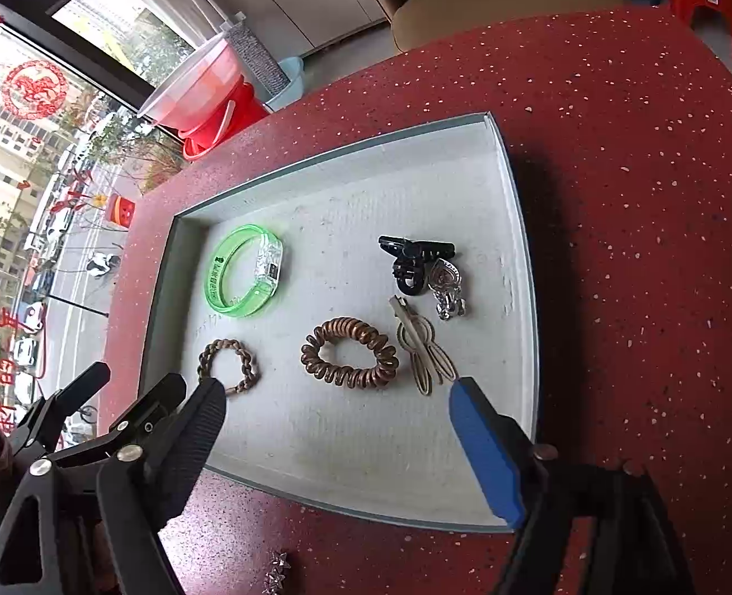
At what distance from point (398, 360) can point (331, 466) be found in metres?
0.075

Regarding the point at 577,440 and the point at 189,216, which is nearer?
the point at 577,440

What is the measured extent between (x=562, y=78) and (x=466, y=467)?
10.69 inches

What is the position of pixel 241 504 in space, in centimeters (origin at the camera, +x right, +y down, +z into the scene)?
(-8.8, 15.3, 20.8)

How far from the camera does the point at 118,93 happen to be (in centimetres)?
82.6

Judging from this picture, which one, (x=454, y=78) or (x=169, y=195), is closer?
(x=454, y=78)

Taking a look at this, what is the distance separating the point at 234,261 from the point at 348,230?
4.36 inches

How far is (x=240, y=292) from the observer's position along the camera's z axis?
260 millimetres

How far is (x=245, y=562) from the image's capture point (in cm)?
19.0

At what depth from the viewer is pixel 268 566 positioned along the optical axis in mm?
182

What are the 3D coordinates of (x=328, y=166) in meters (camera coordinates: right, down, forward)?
(-0.025, -0.091, 0.228)

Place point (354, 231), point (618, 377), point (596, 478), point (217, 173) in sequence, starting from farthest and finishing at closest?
point (217, 173) > point (354, 231) > point (618, 377) > point (596, 478)

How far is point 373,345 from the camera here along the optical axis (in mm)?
188

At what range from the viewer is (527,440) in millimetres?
80

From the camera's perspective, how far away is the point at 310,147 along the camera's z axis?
283 mm

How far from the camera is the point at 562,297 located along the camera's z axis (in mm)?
160

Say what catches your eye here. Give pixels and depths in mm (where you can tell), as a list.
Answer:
- heart charm (449,286): 182 mm
- gold hair clip (424,348): 182 mm
- star clip (275,582): 167 mm
- brown coil tie (348,352)

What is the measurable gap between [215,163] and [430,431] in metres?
0.369
